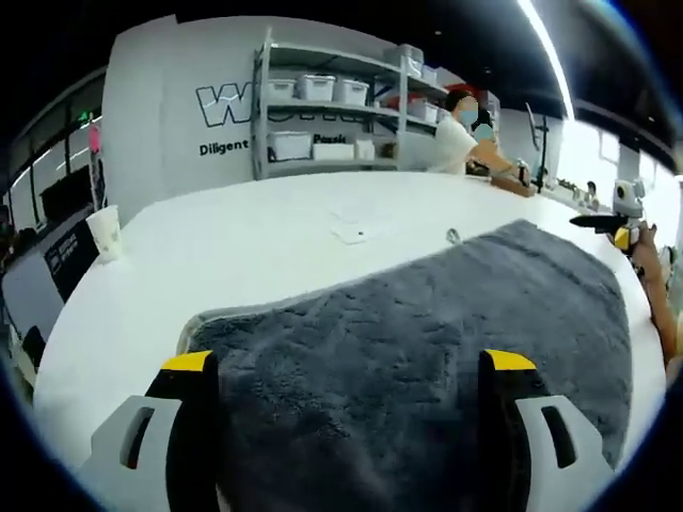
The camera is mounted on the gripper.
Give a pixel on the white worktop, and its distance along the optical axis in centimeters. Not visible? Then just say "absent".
<245, 245>, 28.6cm
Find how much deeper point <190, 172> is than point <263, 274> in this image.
Point <190, 172> is farther by 155.4cm.
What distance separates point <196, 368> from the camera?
Looks like 7.7cm.
